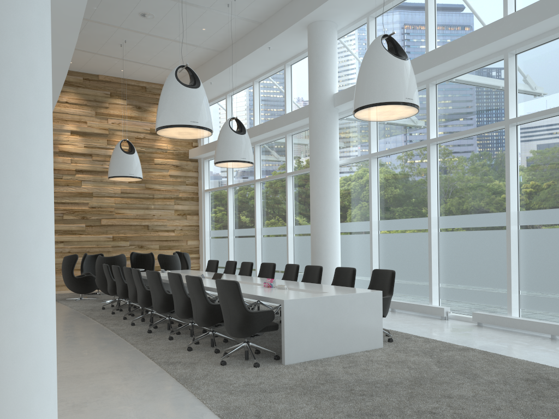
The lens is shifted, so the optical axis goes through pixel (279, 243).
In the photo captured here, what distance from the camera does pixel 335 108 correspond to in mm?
10554

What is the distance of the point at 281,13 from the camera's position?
11.0 meters

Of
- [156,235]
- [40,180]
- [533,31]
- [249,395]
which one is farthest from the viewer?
[156,235]

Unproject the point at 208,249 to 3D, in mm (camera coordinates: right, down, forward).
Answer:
(-2452, 208, 16663)

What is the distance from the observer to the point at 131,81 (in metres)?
15.6

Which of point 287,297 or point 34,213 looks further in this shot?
point 287,297

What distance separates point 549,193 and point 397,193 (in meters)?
3.13

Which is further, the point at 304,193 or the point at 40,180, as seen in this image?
the point at 304,193

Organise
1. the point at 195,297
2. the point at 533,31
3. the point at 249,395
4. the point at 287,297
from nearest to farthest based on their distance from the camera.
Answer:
the point at 249,395
the point at 287,297
the point at 195,297
the point at 533,31

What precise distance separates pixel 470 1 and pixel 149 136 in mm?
10854

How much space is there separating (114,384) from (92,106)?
12.5m

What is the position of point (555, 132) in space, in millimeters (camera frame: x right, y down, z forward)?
(3936, -1572, 6905)

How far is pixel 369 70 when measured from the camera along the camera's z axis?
623 cm

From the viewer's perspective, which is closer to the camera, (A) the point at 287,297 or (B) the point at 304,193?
(A) the point at 287,297

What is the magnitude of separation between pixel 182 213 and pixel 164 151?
2.14 metres

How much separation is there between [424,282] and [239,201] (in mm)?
7493

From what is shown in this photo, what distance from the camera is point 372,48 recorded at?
633 centimetres

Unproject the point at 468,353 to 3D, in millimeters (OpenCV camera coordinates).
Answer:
(2262, 1326, 5789)

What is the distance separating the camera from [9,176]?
269 centimetres

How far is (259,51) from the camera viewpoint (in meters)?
12.1

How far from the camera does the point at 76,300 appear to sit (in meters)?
11.8

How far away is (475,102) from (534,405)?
18.5 ft

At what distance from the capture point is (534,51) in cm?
717
